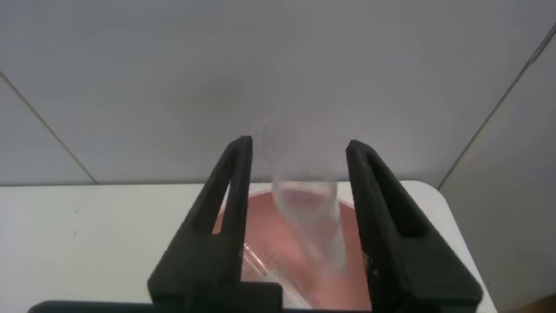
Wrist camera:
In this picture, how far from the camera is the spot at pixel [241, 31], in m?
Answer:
0.193 metres
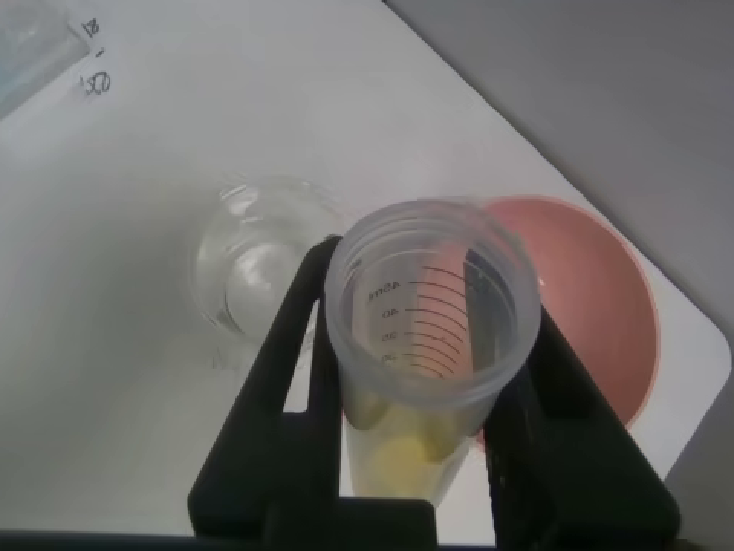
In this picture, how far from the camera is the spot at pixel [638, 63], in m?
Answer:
0.271 metres
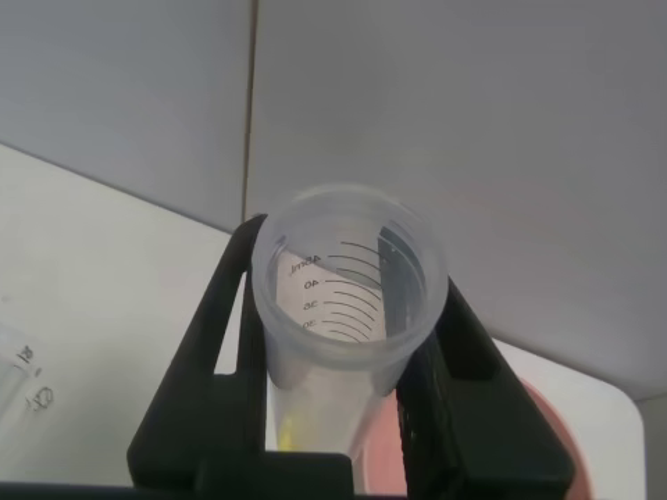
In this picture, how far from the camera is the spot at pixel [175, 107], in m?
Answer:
0.307 metres
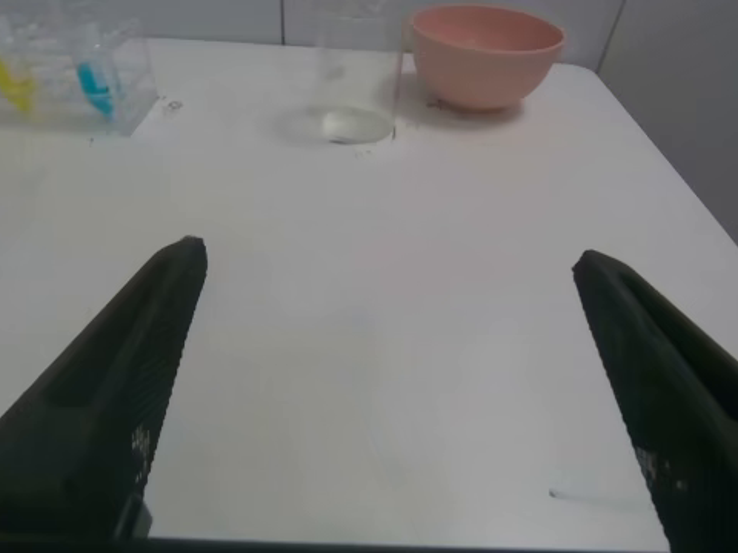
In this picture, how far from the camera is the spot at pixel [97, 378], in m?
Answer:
0.079 metres
